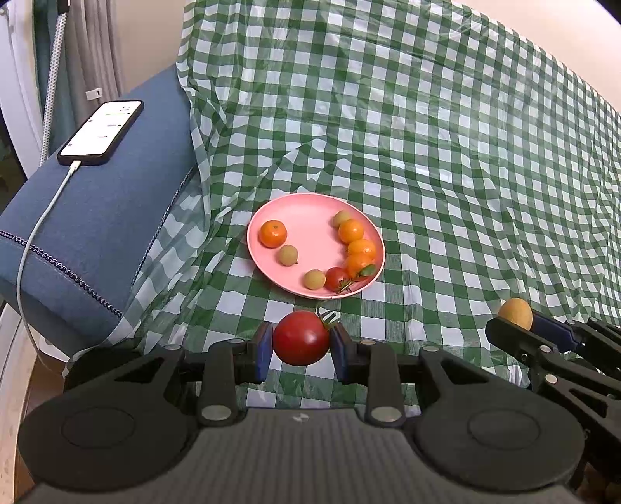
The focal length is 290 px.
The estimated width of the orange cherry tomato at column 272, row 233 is 3.9 centimeters.
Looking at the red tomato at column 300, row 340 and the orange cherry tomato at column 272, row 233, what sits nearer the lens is the red tomato.
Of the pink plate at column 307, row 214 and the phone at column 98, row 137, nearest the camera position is the phone.
